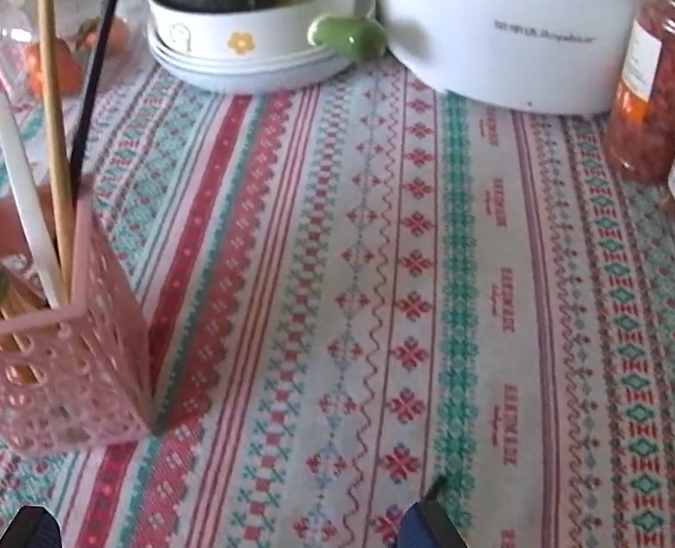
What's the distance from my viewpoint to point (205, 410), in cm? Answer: 27.6 cm
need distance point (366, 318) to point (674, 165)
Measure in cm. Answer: 21.7 cm
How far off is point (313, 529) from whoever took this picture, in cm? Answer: 23.9 cm
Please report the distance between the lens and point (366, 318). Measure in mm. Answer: 311 mm
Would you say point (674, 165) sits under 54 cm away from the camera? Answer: Yes
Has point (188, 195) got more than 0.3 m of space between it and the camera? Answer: Yes
